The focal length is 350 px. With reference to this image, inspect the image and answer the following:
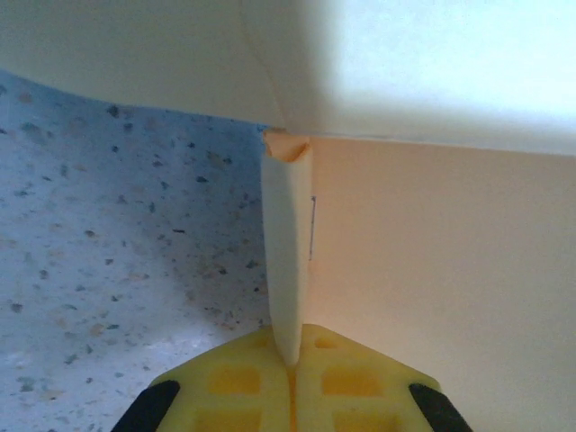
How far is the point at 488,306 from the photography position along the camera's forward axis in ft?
0.319

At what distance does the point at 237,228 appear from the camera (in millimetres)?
102

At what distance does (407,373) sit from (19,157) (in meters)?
0.092

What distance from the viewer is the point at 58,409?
3.59 inches

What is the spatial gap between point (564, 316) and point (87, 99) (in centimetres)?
13.5

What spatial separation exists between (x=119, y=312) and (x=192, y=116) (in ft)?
0.181

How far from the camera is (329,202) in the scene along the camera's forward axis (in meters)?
0.097

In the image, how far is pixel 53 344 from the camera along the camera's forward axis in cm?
8.7

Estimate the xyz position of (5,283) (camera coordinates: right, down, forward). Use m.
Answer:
(-0.065, 0.016, 0.080)

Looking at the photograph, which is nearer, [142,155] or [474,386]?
[142,155]

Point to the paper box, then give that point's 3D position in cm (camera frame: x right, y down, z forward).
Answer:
(432, 261), at (4.0, 1.3, 9.6)

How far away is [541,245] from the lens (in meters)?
0.091

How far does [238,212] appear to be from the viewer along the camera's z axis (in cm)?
10.1

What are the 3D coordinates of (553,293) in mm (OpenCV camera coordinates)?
(72, 21, 94)

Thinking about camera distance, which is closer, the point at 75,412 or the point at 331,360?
the point at 331,360

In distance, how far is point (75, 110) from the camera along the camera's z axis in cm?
7.8

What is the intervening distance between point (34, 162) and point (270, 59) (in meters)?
0.061
